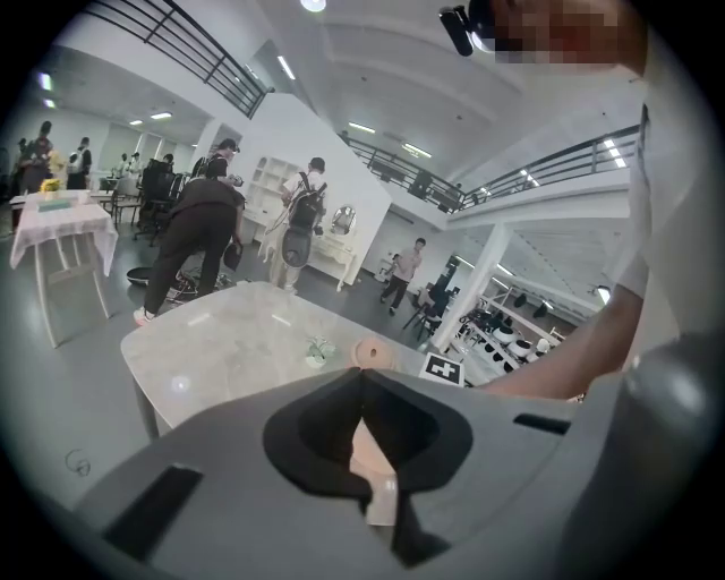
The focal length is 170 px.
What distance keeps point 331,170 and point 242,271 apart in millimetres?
2514

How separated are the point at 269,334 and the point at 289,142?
405.8 cm

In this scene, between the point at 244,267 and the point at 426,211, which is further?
the point at 426,211

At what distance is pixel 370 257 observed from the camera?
5.556 m

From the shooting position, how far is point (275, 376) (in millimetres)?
353

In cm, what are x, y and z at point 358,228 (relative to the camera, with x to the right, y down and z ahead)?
(-8.0, -120.1, 337.9)

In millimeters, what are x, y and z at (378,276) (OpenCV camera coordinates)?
(546, -334, 5631)

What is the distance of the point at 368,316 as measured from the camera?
2884 millimetres

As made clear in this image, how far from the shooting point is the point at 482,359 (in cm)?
238.2

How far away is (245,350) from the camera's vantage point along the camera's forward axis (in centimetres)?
36.8

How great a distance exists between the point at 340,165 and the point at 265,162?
5.169ft

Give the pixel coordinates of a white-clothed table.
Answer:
(64,221)

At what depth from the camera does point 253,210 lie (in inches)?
115.01

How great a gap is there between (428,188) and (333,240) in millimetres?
3420

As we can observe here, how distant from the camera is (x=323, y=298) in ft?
8.946

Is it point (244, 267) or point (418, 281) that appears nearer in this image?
point (244, 267)

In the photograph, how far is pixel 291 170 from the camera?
2888mm

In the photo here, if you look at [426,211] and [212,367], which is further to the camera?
[426,211]
